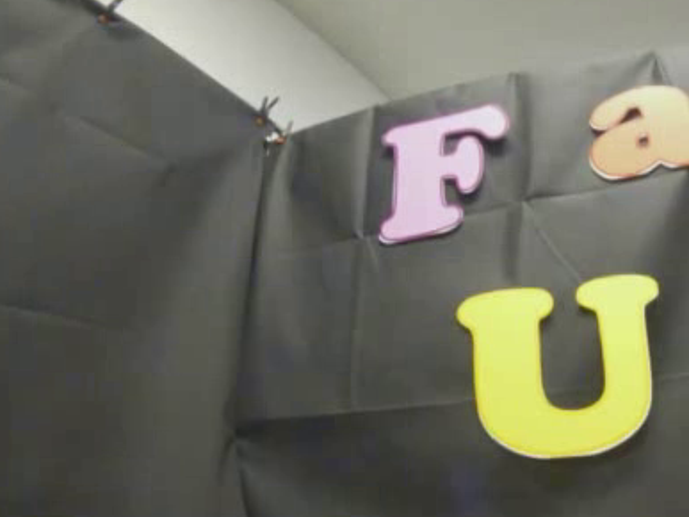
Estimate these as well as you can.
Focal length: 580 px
The distance from the camera to the point at x=602, y=86 is 111.0 centimetres.
In the comparison between the point at x=542, y=371 and the point at x=177, y=457, the closer to the camera is the point at x=542, y=371.
The point at x=219, y=484 has a depth from the camera of 109.9 centimetres.
Looking through the camera, the point at x=652, y=157 is about 94.9 centimetres away.
